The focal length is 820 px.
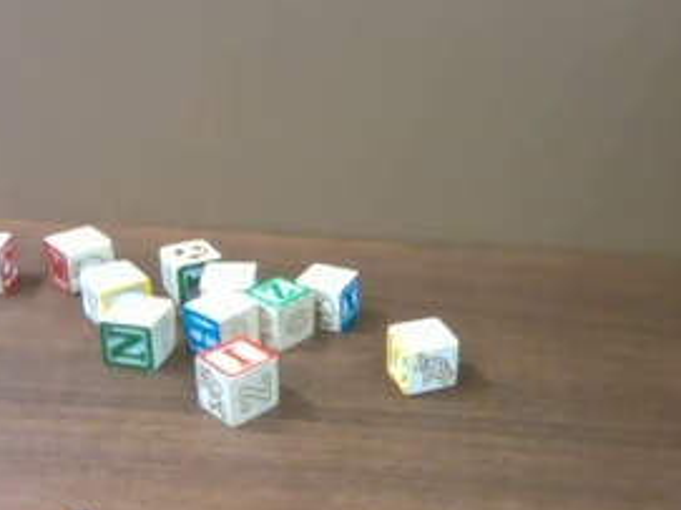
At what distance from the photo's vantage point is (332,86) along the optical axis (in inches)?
23.82

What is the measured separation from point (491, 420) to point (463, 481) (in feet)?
0.169

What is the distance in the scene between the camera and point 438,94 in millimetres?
596

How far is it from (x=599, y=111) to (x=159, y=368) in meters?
0.352

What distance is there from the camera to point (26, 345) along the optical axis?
493 mm

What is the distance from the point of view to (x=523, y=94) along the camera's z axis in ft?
1.925

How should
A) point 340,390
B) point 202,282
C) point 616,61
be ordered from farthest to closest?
point 616,61 → point 202,282 → point 340,390

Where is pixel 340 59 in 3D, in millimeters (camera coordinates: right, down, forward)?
(3, -140, 596)

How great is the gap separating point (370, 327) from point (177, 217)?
222 millimetres

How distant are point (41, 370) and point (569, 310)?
0.317 meters

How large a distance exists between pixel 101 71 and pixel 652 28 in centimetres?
39.5

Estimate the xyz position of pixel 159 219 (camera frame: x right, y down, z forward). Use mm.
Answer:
(-135, -27, 667)

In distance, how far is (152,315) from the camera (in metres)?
0.469

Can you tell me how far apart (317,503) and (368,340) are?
0.469ft

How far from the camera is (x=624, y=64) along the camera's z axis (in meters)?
0.568

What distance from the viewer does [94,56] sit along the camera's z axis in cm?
62.0

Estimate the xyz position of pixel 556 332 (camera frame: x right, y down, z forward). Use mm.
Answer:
(138, 50, 505)

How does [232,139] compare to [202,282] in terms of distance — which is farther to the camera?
[232,139]

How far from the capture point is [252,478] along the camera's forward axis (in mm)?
386

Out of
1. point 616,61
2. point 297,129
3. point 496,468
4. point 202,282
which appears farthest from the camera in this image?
point 297,129

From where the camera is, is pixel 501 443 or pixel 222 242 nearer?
pixel 501 443

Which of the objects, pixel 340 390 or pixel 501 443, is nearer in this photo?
pixel 501 443

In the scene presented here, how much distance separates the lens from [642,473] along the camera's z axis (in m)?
0.380
